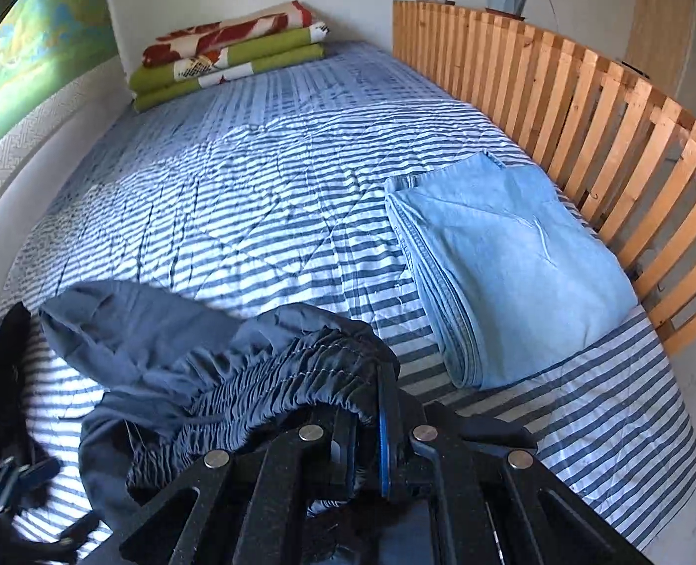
**Question:** Distance between pixel (165, 237) and pixel (390, 293) please
Give it in m. Answer in a sentence.
**Answer:** Pixel (390, 293) lies at a distance from pixel (165, 237) of about 0.367 metres.

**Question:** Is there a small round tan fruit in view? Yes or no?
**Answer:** no

